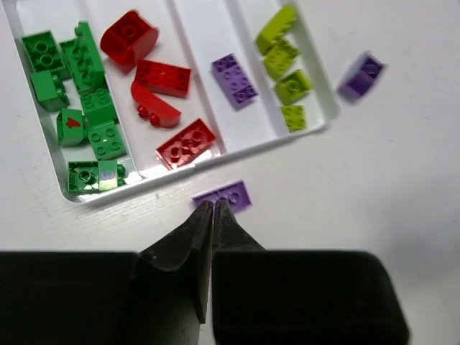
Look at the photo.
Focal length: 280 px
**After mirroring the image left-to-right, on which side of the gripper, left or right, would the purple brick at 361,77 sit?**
left

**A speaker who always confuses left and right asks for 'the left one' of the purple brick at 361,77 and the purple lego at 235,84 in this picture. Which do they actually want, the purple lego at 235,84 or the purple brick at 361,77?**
the purple brick

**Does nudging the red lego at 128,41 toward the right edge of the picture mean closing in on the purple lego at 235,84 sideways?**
yes

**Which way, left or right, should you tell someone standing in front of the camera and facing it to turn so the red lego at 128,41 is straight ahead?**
right

